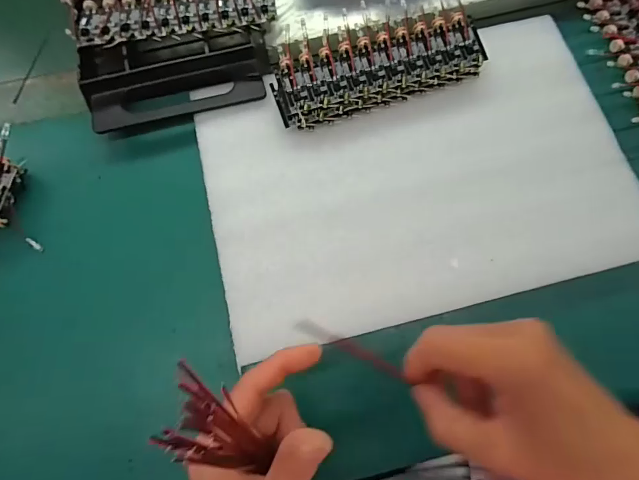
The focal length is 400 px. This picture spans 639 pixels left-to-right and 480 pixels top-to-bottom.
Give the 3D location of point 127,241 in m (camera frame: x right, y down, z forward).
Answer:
(-0.165, 0.001, 0.350)

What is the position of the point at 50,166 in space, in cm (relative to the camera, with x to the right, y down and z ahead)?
(-21.1, -5.8, 31.7)

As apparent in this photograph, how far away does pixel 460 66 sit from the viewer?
0.311m

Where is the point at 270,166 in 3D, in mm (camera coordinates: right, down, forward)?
(-37, -56, 305)

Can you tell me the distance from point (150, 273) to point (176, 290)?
0.093ft

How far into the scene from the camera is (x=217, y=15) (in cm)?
31.5

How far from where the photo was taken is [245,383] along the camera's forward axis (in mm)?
195

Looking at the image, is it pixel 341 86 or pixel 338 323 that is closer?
pixel 338 323

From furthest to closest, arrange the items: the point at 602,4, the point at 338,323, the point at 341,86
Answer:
1. the point at 602,4
2. the point at 341,86
3. the point at 338,323

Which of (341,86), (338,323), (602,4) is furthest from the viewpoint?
(602,4)

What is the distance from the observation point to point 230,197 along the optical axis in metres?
0.298

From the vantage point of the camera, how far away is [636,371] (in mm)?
340

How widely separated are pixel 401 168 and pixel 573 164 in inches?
5.15

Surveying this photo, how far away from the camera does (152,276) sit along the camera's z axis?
1.210 ft

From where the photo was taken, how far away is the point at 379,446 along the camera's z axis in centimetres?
29.0

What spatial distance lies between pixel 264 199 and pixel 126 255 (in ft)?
0.478

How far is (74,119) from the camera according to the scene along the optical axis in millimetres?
333

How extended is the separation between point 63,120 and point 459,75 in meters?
0.323

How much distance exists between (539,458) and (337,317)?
14.1 cm

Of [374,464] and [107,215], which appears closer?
[374,464]

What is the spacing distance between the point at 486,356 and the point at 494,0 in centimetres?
31.8

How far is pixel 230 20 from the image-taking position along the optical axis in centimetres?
31.3
